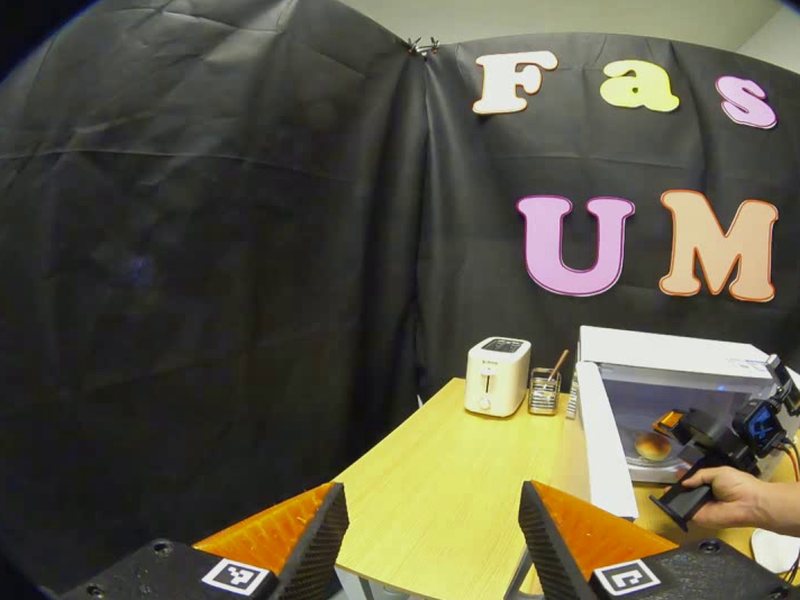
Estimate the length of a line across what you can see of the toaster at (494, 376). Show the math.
Actual size ≈ 13.5 cm
Opposite edges: (466, 374), (527, 379)
Size in pixels = √((527 − 466)² + (379 − 374)²) = 61 px
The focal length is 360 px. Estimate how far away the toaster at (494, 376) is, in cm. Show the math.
Distance from the camera = focal length × actual size / size in pixels = 360 × 13.5 / 61 = 79.7 cm
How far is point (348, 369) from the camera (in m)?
0.791
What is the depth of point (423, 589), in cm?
30.0
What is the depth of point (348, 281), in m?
0.782
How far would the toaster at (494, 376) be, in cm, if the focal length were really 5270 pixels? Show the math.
Distance from the camera = focal length × actual size / size in pixels = 5270 × 13.5 / 61 = 1166.3 cm
